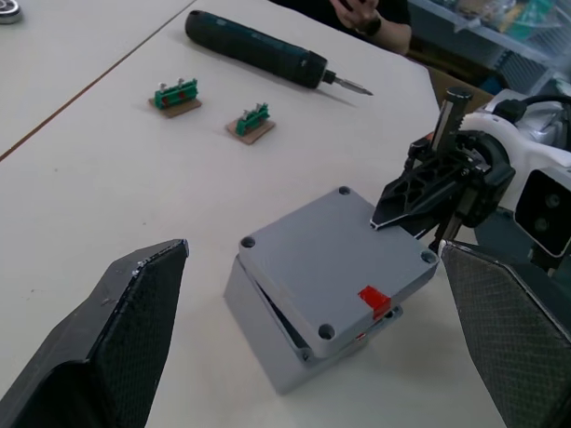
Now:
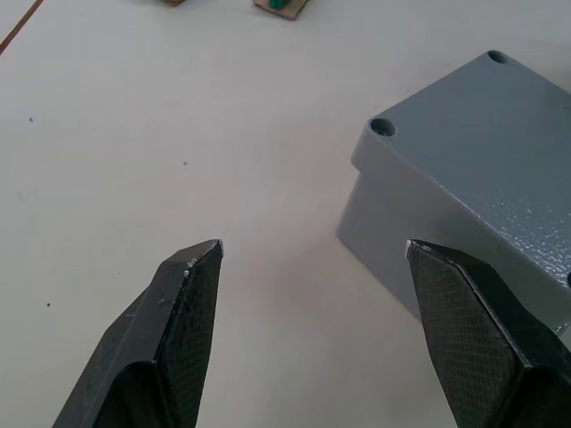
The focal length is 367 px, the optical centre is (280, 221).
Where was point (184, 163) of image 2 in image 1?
[142, 229]
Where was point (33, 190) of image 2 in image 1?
[36, 225]
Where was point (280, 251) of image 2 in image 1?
[187, 299]
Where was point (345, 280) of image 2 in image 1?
[222, 326]
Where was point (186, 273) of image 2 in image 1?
on the gripper
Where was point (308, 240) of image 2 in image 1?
[207, 296]
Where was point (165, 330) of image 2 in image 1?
on the gripper
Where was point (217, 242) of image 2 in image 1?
on the gripper
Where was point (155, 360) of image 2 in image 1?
on the gripper
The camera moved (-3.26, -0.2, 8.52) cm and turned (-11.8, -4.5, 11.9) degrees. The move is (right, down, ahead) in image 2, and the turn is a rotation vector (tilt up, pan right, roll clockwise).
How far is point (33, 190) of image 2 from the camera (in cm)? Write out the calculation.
Same point in image 1: (36, 225)
Lens distortion: small
Corrected for the turn = (36, 225) rotated by (11.8, 4.5, -11.9) degrees = (72, 196)
Disparity in x = 72 − 33 = 39 px
Pixels from centre = 72 − 280 = -208 px
Depth = (focal length × move right − pixels from centre × move ahead) / disparity = (367 × (-3.26) − (-208) × 8.52) / 39 = (-1196.42 − (-1772.16)) / 39 = 575.74 / 39 = 14.8 cm
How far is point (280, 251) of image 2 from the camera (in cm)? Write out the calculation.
Same point in image 1: (187, 299)
Lens distortion: small
Corrected for the turn = (187, 299) rotated by (11.8, 4.5, -11.9) degrees = (229, 236)
Disparity in x = 229 − 280 = -51 px
Pixels from centre = 229 − 280 = -51 px
Depth = (focal length × move right − pixels from centre × move ahead) / disparity = (367 × (-3.26) − (-51) × 8.52) / (-51) = (-1196.42 − (-434.52)) / (-51) = -761.9 / (-51) = 14.9 cm
